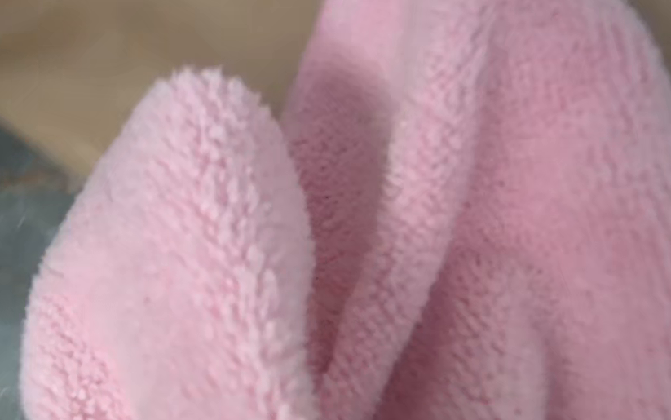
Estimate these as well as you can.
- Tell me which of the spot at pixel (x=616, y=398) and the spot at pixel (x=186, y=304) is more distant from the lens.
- the spot at pixel (x=616, y=398)
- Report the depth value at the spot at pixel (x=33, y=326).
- ~0.086m
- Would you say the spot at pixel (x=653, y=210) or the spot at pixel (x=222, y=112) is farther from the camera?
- the spot at pixel (x=653, y=210)
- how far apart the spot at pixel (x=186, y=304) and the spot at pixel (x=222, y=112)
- ~0.026m
